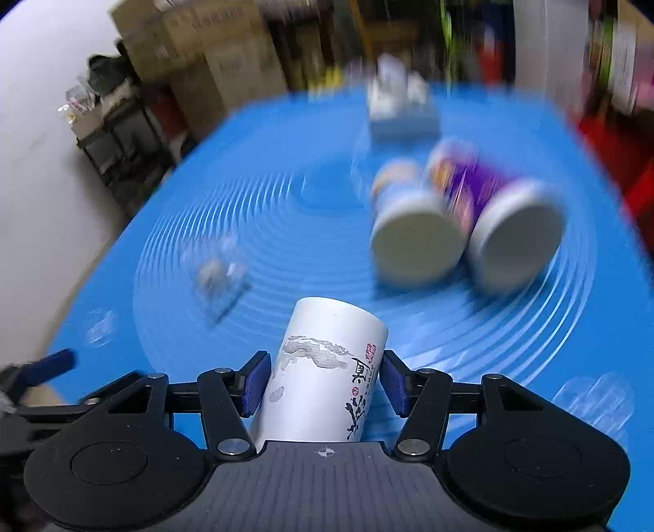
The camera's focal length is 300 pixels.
(1) Compared with the point at (156, 151), is the point at (395, 138) closer to the camera? Answer yes or no.
Solution: yes
(2) How far away from the viewer does the point at (438, 271) sit? Use cm.
Solution: 21.6cm
(3) Let me know how far beyond the point at (221, 142) the point at (191, 41) sits along the viewing direction. Use cm.
Solution: 14.7cm
(4) Where along the depth axis is the point at (121, 165), counting from the camera? Use cm.
Solution: 99.2cm
(5) So how far away from us is the point at (426, 213) in this picture? Use cm.
Solution: 18.4cm
(6) How far is it from the point at (191, 41) over to the point at (438, 271)? Use cm.
Solution: 104.2cm
